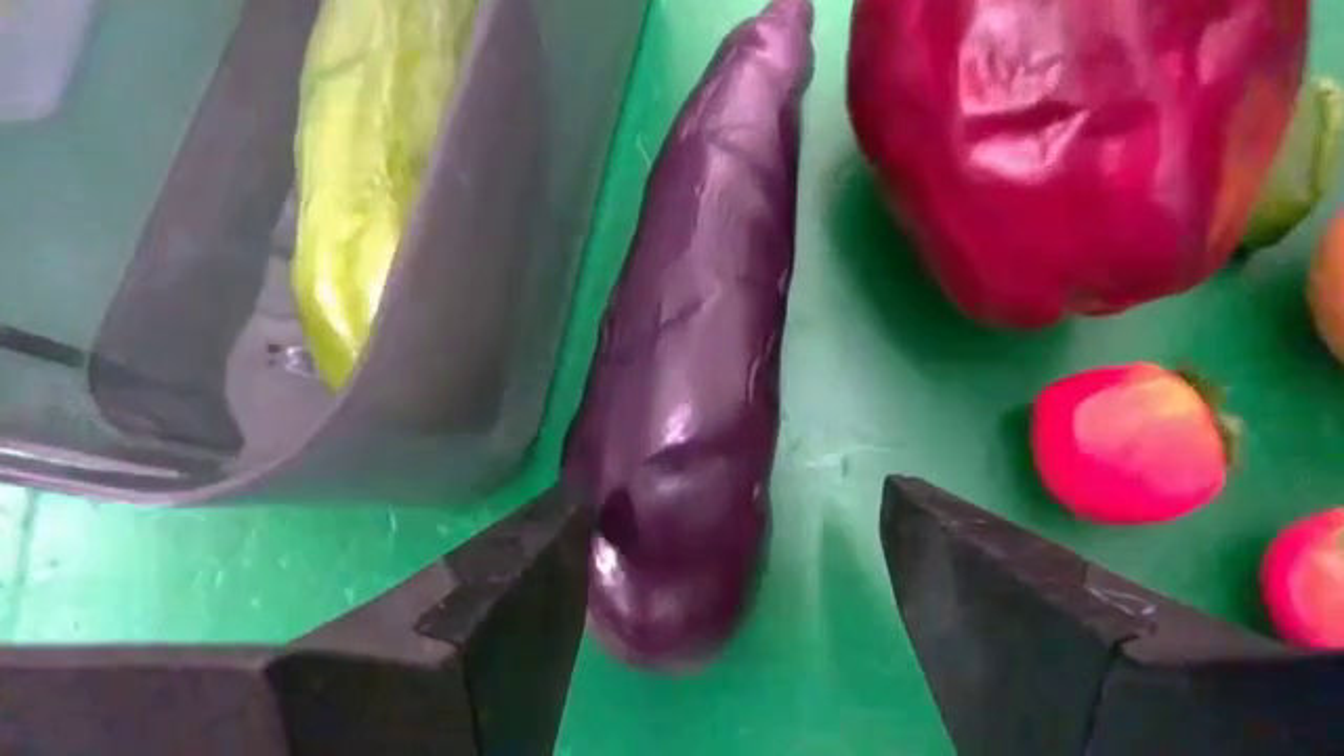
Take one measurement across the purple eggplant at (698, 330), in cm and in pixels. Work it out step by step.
Real size ≈ 3.4 cm
Edge pixels: (603, 320), (783, 339)
Size in pixels = √((783 − 603)² + (339 − 320)²) = 181 px
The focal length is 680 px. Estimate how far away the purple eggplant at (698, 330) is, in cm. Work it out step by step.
Distance from the camera = focal length × real size / size in pixels = 680 × 3.4 / 181 = 12.8 cm
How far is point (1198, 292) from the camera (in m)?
0.16
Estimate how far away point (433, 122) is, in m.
0.14
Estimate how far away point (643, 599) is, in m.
0.11
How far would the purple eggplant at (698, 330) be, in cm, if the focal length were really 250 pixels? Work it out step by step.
Distance from the camera = focal length × real size / size in pixels = 250 × 3.4 / 181 = 4.7 cm
